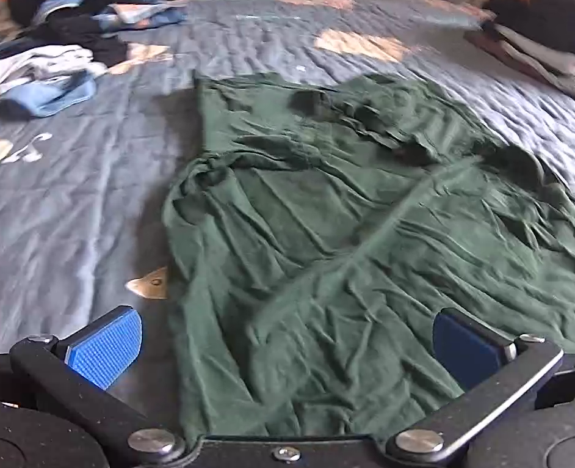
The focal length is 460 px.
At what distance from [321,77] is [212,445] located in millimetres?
743

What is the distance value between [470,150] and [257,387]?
421 mm

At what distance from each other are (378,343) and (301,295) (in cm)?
7.1

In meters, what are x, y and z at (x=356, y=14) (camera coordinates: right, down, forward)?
(0.203, -0.632, 1.201)

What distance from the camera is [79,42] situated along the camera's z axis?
0.663 m

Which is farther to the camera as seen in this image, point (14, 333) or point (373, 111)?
point (373, 111)

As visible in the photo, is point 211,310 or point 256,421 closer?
point 256,421

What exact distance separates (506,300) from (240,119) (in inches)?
14.72

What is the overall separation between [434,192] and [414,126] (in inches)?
5.61

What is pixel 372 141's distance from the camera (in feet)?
1.827

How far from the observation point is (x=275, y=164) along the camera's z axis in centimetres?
49.5

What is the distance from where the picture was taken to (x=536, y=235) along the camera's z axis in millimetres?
410

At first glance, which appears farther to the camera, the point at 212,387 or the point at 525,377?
the point at 212,387

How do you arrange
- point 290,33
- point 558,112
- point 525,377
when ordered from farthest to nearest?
point 290,33, point 558,112, point 525,377

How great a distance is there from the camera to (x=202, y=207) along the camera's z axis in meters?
0.421

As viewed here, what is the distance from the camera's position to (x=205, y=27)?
3.318 ft

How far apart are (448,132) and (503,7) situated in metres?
0.706

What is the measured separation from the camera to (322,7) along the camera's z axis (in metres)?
1.240

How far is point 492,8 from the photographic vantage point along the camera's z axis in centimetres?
101.7

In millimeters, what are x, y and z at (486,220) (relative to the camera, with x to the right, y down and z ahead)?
(199, -11, 426)

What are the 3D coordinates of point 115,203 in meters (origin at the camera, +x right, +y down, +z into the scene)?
(-0.171, -0.029, 0.431)

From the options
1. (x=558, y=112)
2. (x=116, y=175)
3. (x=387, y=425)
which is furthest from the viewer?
(x=558, y=112)

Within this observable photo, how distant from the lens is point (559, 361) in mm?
83
